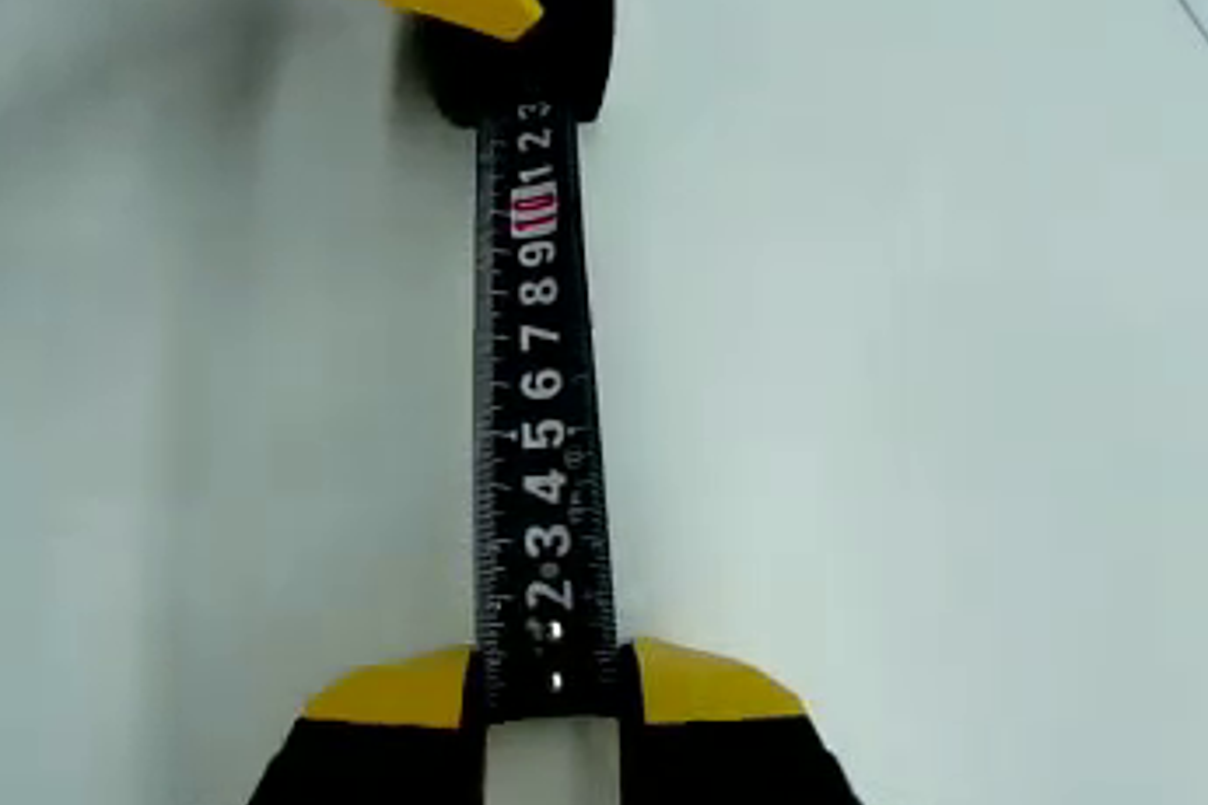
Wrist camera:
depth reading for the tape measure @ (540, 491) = 12.2 centimetres
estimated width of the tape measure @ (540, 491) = 2.1 centimetres
